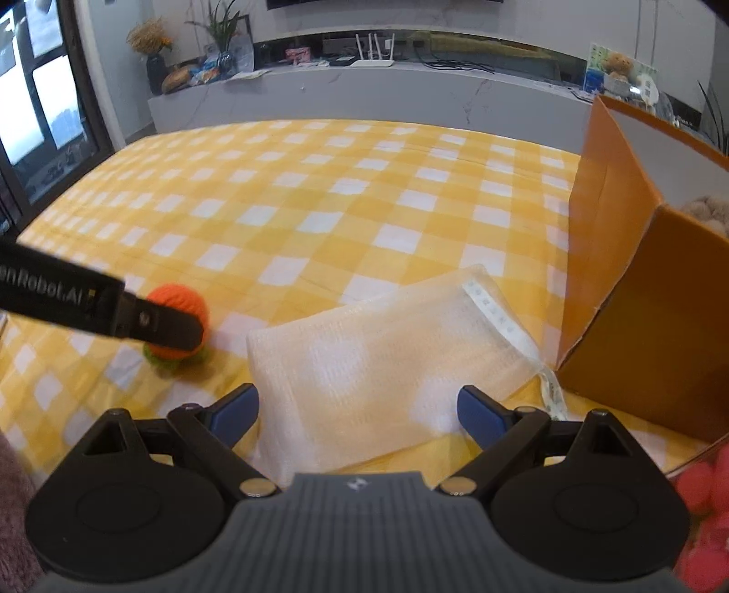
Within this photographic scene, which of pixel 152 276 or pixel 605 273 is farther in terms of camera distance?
pixel 152 276

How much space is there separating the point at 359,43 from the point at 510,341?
5.906 ft

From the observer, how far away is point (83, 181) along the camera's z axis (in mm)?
447

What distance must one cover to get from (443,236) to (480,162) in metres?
0.147

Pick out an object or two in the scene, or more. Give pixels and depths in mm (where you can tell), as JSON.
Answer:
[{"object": "ball", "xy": [182, 297], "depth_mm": 167}, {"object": "white mesh bag", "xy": [387, 356]}]

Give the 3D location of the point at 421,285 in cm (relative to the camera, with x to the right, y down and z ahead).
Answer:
(3.7, -1.5, 21.2)

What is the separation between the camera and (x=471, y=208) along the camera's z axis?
10.57 inches

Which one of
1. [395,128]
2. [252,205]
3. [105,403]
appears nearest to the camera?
[105,403]

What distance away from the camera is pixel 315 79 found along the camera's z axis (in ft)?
4.657

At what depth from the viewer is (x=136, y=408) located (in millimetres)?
163

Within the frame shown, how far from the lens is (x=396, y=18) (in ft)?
4.057

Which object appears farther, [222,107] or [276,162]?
[222,107]

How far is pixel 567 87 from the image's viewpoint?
1.169m

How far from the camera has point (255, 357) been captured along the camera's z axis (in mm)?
185

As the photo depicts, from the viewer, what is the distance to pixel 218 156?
388 millimetres

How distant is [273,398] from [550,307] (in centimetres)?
17.5

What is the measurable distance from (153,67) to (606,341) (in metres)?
2.771

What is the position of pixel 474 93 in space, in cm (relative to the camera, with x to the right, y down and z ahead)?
(49.6, -94.1, 122.5)
